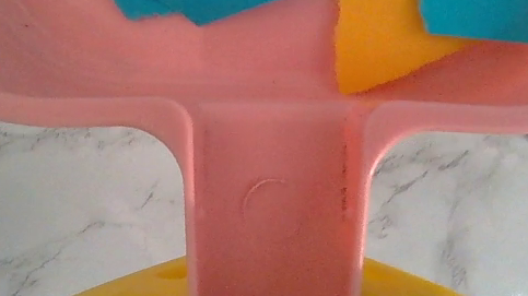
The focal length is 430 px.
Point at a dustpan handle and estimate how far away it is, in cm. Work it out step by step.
Location: (276, 175)
Opposite edges: (187, 255), (362, 255)
Span in pixels = 362 − 187 = 175 px
Real span ≈ 2.5 cm
Distance from the camera = focal length × real span ÷ span in pixels = 430 × 2.5 ÷ 175 = 6.1 cm
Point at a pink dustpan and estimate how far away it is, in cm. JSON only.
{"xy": [27, 42], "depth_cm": 8.6}
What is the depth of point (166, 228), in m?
0.301
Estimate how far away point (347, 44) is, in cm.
9.0
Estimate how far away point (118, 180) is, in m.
0.309
